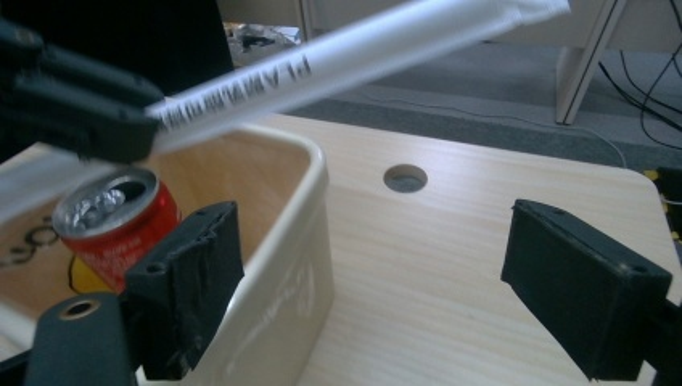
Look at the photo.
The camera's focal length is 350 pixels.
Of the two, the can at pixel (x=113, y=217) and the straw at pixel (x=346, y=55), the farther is the can.
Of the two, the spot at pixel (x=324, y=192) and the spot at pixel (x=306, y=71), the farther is the spot at pixel (x=324, y=192).
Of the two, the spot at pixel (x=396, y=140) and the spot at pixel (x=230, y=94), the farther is the spot at pixel (x=396, y=140).
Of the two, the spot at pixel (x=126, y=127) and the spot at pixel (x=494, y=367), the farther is the spot at pixel (x=494, y=367).
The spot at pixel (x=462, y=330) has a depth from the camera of 27.8 cm.
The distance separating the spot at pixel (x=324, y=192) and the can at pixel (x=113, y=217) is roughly 11.2 cm.
